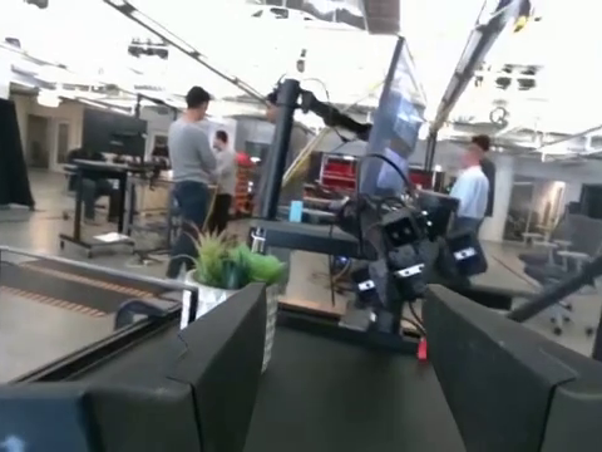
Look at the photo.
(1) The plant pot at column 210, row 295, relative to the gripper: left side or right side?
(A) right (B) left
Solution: B
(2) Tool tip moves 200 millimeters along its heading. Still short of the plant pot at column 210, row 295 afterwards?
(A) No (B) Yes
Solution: B
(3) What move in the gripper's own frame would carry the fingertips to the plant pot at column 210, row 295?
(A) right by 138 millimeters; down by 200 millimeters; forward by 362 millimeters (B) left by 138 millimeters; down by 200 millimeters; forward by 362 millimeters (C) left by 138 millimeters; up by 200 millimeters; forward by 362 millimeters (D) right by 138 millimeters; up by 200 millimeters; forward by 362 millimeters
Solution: B
